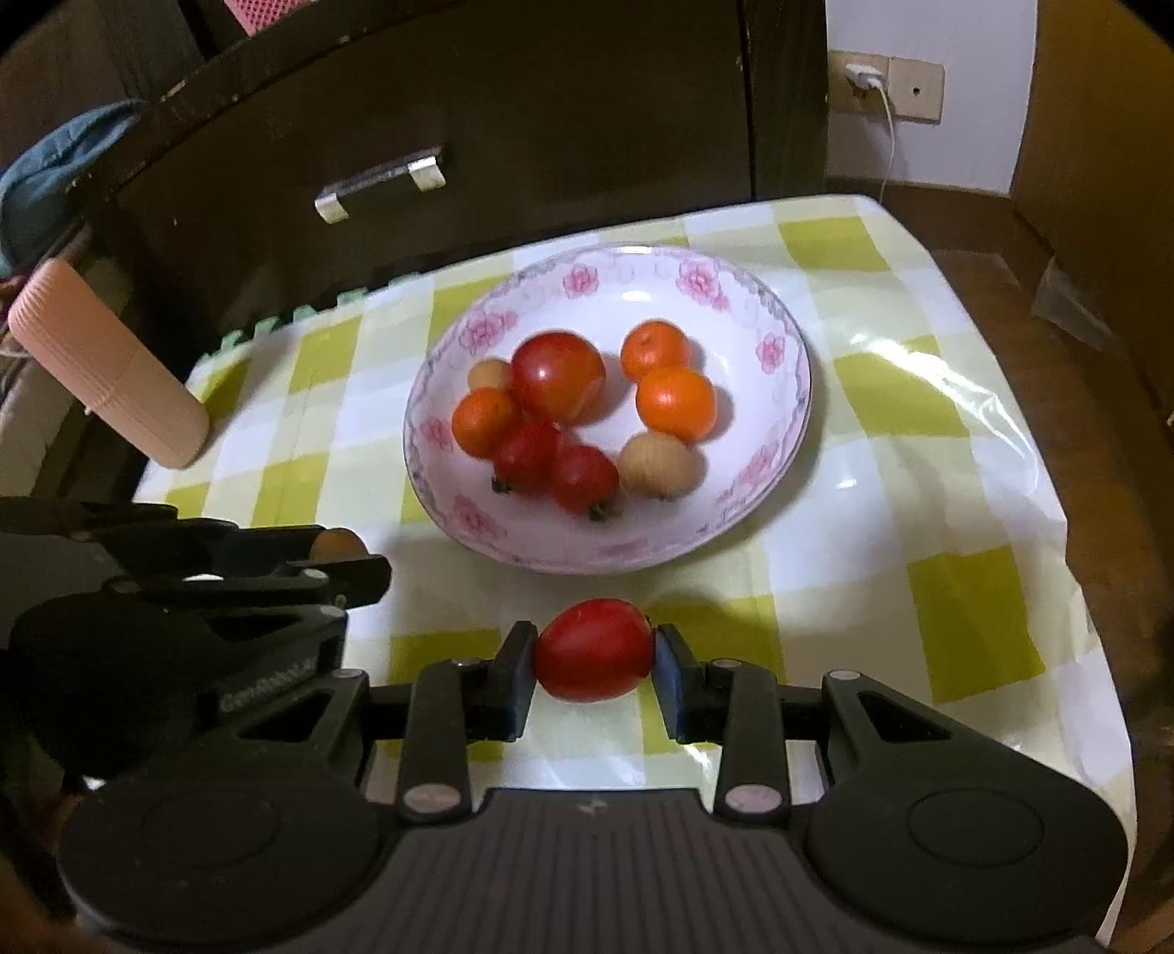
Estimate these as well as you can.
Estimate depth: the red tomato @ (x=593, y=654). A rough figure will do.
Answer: 132 millimetres
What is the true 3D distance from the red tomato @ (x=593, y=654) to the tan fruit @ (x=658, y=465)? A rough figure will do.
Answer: 99 millimetres
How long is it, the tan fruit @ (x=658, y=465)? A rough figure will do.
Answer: 35 millimetres
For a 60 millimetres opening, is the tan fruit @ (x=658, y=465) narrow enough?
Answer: yes
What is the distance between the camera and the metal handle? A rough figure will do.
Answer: 267 millimetres
